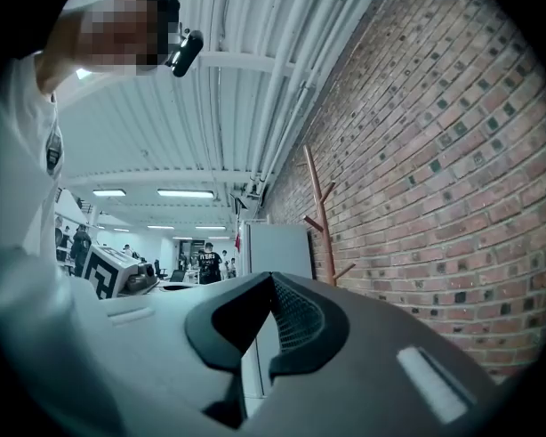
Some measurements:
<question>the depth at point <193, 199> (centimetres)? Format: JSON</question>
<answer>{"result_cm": 348}</answer>
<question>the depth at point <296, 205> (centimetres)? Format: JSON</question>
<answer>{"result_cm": 150}</answer>
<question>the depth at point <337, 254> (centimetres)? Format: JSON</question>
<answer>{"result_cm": 85}</answer>
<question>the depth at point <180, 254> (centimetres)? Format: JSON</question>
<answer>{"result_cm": 386}</answer>
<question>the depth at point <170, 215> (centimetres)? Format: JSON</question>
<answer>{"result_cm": 373}</answer>
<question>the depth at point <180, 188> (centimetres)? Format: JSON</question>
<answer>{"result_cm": 303}</answer>
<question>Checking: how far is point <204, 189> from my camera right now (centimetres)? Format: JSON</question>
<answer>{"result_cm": 312}</answer>
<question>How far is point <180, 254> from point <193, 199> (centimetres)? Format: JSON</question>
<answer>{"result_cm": 195}</answer>
